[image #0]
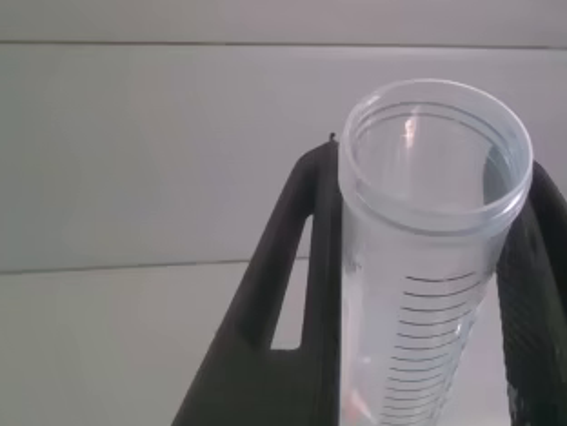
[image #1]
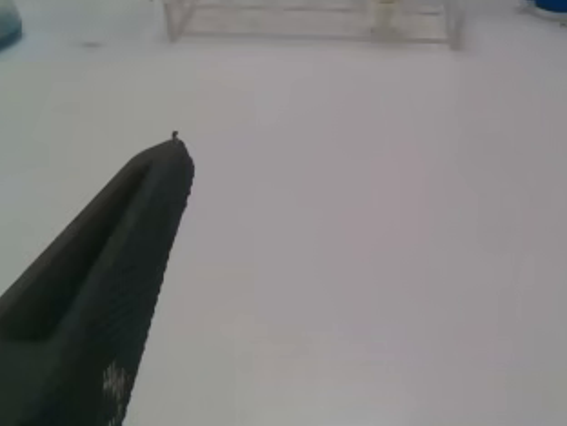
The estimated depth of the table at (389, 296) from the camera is 29 cm.
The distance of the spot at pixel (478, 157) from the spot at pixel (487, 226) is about 6 cm.
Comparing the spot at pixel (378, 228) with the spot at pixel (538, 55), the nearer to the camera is the spot at pixel (378, 228).
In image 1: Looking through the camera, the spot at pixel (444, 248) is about 31 cm away.
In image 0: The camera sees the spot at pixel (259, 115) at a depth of 108 cm.
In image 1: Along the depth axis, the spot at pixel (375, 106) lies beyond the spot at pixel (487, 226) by 9 cm.
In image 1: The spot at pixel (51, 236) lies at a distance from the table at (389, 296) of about 19 cm.
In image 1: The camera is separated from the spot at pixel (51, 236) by 34 cm.
